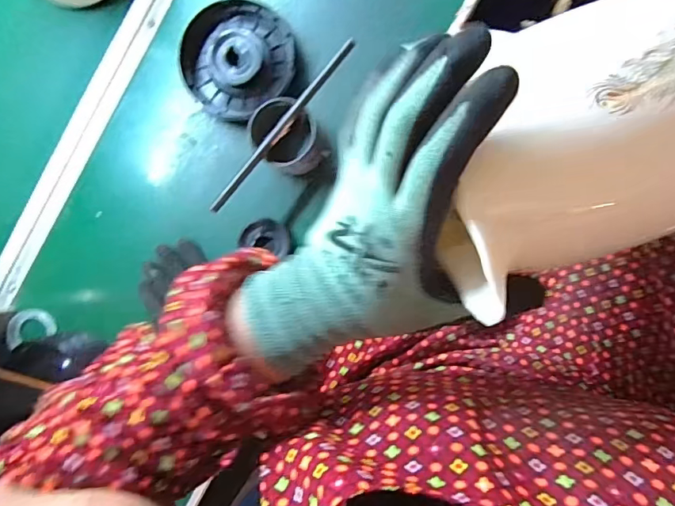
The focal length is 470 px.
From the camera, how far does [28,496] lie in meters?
0.28

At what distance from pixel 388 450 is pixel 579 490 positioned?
0.10 meters

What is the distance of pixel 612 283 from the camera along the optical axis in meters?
0.42

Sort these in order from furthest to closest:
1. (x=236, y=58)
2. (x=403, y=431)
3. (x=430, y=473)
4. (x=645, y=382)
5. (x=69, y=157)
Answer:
(x=69, y=157) > (x=236, y=58) > (x=645, y=382) > (x=403, y=431) > (x=430, y=473)

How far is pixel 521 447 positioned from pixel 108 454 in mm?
230

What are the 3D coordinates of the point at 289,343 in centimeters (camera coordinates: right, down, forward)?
(-2.6, 5.1, 26.9)

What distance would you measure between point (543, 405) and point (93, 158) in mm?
609

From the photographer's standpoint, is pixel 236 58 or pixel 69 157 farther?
pixel 69 157

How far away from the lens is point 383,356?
44.3 centimetres

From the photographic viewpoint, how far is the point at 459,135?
198 millimetres

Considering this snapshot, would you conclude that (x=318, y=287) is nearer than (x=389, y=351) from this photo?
Yes

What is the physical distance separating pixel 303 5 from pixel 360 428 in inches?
20.01

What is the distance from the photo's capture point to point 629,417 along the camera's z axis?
27.4cm

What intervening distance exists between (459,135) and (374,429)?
0.569 feet

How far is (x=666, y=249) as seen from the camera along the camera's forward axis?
0.40 metres

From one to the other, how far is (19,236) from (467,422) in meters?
0.62

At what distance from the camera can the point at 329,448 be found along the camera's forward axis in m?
0.25

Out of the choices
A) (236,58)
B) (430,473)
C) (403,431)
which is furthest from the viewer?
(236,58)

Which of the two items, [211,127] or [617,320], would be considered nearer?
[617,320]

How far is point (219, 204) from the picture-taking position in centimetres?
53.0

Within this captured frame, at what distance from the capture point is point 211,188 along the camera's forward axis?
1.992 ft

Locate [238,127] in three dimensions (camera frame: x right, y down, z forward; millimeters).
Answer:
(-122, -157, 599)

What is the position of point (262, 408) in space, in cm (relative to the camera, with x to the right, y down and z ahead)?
(-4.1, 8.6, 26.5)
